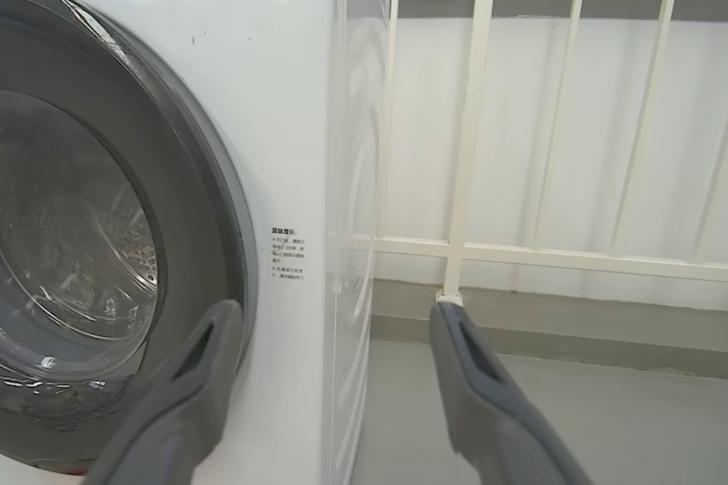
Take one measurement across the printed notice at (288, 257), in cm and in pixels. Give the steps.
True size ≈ 4.6 cm
Edge pixels: (288, 228), (288, 279)
Size in pixels = 279 − 228 = 51 px
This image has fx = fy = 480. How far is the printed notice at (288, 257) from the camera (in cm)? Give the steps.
Depth = focal length × true size / size in pixels = 480 × 4.6 / 51 = 43.3 cm
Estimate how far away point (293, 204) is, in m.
0.41
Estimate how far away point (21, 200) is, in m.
0.52
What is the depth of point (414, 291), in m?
1.44
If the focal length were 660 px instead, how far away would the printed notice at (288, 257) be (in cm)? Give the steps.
Depth = focal length × true size / size in pixels = 660 × 4.6 / 51 = 59.5 cm
